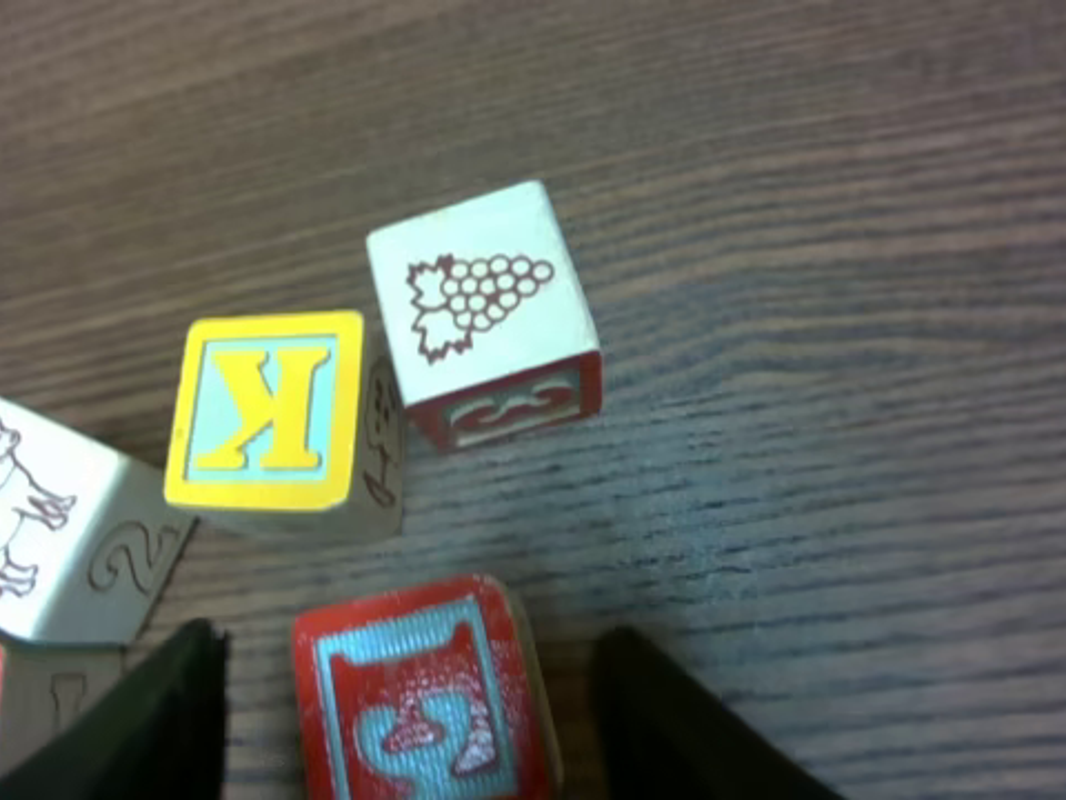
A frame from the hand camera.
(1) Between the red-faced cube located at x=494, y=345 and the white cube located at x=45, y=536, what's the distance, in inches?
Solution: About 2.9 in
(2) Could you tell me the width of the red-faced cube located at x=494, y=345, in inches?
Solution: About 1.1 in
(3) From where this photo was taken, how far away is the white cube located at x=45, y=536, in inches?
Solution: About 4.3 in
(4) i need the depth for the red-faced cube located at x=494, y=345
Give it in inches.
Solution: About 4.1 in
